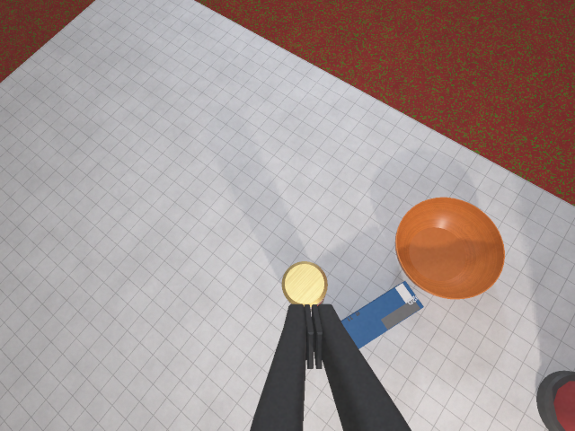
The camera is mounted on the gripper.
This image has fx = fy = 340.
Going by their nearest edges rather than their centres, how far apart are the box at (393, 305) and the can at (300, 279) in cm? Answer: 3.0 centimeters
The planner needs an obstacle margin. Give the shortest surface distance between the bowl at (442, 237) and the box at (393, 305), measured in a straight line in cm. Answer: 0.9 centimeters
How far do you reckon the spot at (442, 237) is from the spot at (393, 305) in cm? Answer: 15.4 centimeters
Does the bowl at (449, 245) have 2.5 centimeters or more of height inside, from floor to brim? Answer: Yes
